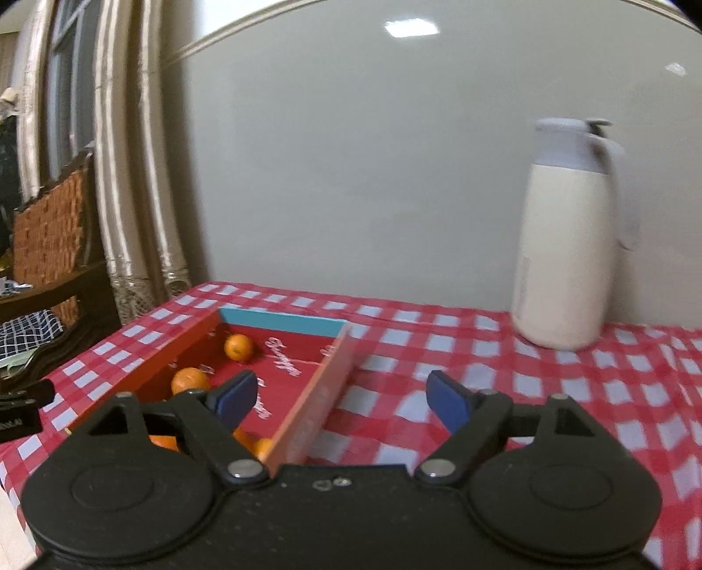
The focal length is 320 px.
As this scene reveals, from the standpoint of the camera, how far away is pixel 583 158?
242 millimetres

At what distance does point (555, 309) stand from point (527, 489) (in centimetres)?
33.3

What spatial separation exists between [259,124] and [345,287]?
1.122 ft

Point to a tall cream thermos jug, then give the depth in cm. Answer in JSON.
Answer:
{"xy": [566, 245], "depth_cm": 28.0}

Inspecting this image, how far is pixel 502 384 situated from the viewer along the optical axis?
0.287 metres

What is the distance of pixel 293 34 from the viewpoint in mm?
429

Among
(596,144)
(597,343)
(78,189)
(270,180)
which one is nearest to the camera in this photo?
(596,144)

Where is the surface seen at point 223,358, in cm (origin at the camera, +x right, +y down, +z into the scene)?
(-14.1, 7.2, 36.8)

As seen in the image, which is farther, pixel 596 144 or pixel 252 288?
pixel 252 288

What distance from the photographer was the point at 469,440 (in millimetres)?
65

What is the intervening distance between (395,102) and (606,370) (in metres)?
0.455

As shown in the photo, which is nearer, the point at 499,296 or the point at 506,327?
the point at 506,327

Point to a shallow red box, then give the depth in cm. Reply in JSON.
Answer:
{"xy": [306, 405], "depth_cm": 22.5}

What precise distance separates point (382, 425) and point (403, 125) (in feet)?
1.327

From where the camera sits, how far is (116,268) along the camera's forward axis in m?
0.609

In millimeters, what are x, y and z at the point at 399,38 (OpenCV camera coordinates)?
(86, -392, 372)

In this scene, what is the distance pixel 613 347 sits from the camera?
302mm

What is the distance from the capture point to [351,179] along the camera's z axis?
1.633 ft

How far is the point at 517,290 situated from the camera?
358mm
